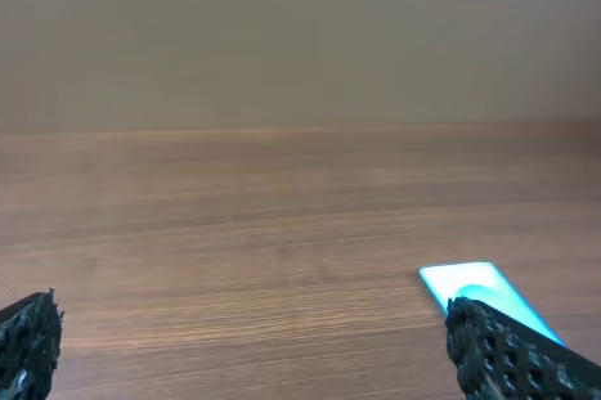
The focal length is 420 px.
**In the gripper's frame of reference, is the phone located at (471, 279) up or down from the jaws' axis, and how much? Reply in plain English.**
The up/down move of the end effector in its own frame that lines it up with the phone located at (471, 279) is 16.5cm down.

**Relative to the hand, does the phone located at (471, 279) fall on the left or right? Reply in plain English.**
The phone located at (471, 279) is positioned to the gripper's right.

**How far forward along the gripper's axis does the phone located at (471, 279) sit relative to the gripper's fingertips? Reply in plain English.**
Along the tool axis, the phone located at (471, 279) sits beyond the tool tip by 20.4cm.

